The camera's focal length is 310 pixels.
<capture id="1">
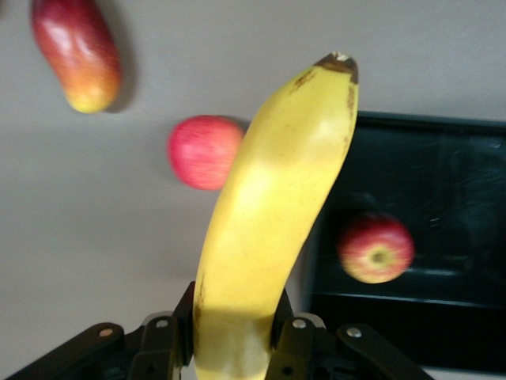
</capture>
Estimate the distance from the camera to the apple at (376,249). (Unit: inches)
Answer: 12.0 inches
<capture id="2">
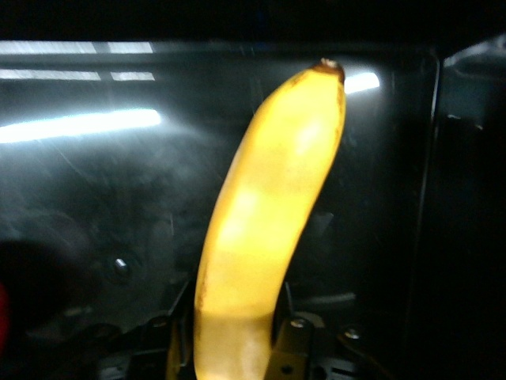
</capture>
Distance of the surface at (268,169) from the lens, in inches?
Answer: 4.3 inches
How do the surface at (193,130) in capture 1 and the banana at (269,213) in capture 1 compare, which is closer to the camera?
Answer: The banana at (269,213) in capture 1
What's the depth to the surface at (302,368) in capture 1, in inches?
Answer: 3.4 inches
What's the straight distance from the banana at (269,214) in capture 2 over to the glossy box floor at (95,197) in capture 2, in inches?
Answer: 3.7 inches
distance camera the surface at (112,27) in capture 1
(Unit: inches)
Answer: 12.5 inches
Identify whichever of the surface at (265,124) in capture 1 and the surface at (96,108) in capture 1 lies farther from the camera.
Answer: The surface at (96,108) in capture 1
